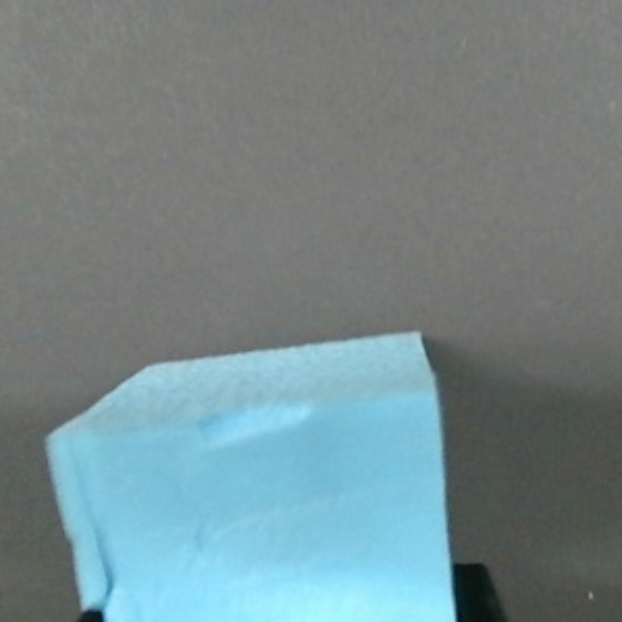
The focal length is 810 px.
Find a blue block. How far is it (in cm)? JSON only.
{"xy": [252, 500], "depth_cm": 11.3}
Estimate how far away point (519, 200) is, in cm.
17.3
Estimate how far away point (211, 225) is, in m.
0.174
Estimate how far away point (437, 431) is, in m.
0.114
